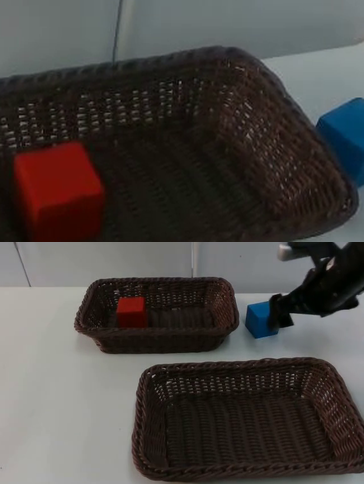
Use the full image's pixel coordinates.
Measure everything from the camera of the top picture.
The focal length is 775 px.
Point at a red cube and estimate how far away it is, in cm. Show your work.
Pixel: (57, 191)
Opposite edges: (21, 205), (103, 186)
Apparent span = √((103 − 21)² + (205 − 186)²) = 84 px
Actual span ≈ 5.6 cm
Distance from the camera = focal length × actual span / apparent span = 775 × 5.6 / 84 = 51.7 cm
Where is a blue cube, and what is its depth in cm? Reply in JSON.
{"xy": [362, 140], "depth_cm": 61.0}
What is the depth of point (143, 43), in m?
0.724
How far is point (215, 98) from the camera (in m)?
0.641
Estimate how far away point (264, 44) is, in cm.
77.7
